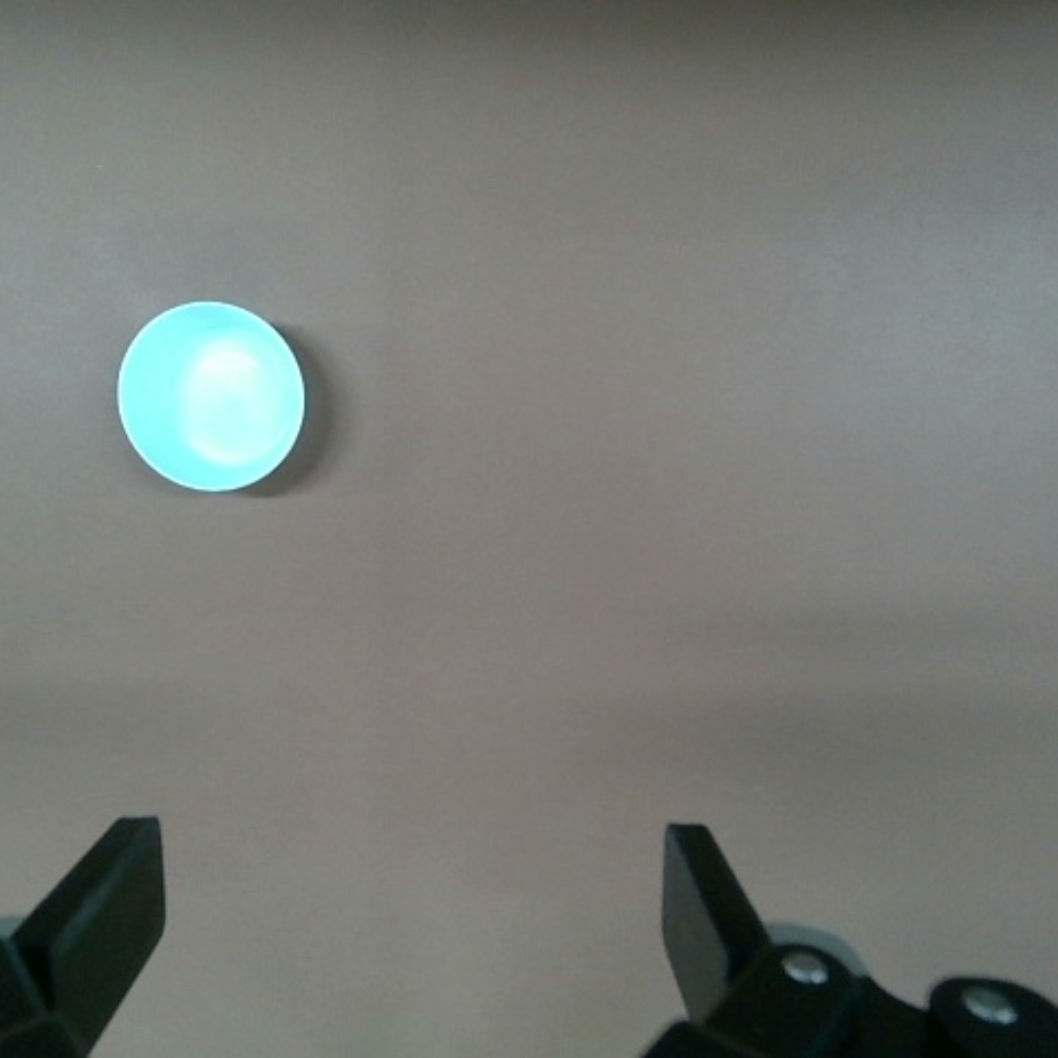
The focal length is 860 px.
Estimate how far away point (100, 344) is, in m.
0.583
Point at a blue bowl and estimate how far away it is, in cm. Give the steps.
Location: (210, 397)
Endpoints: (211, 303), (211, 492)
Size in pixels = 492 − 303 = 189 px
True size ≈ 12.3 cm
Distance from the camera = focal length × true size / size in pixels = 860 × 12.3 / 189 = 56.0 cm
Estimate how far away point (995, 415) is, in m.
0.581
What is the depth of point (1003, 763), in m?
0.610
